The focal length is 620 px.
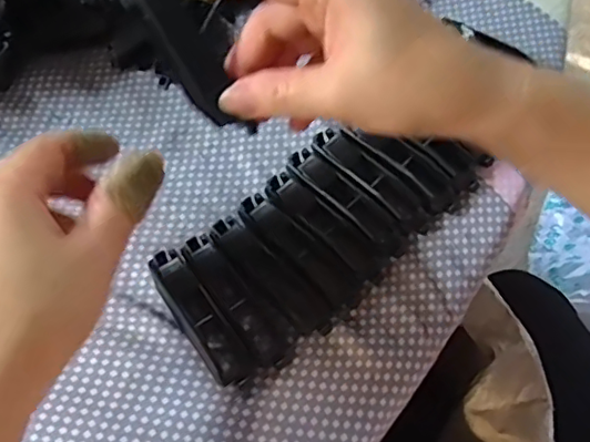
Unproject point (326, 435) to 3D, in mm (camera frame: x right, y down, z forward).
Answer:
(14, 96, 282)

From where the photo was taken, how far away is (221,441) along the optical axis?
283 millimetres

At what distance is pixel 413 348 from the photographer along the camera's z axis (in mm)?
298

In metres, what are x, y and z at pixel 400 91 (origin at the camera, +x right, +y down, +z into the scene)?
(0.041, -0.050, 0.236)

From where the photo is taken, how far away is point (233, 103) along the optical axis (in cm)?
26.6

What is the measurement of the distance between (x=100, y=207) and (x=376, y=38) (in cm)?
12.1

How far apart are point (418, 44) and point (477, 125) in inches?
1.58

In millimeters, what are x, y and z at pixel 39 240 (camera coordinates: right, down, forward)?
(-87, 7, 216)

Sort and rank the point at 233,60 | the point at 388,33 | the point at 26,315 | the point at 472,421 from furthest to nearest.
the point at 472,421 → the point at 233,60 → the point at 388,33 → the point at 26,315

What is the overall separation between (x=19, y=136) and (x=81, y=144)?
0.105 meters

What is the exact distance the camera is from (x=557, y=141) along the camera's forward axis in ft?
0.828

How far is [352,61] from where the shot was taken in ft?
0.781

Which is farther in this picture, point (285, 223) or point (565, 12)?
point (565, 12)

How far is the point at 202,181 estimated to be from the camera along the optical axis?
34.2 cm

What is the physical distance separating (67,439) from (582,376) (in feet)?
1.616

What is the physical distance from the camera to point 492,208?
330 mm

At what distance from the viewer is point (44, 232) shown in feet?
0.729

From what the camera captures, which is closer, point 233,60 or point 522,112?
point 522,112

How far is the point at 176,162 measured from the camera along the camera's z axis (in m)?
0.347

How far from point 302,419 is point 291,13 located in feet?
0.589

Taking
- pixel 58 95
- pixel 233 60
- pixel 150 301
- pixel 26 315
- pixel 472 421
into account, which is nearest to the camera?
pixel 26 315

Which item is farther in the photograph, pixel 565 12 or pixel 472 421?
pixel 472 421

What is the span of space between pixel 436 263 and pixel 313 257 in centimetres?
6.4
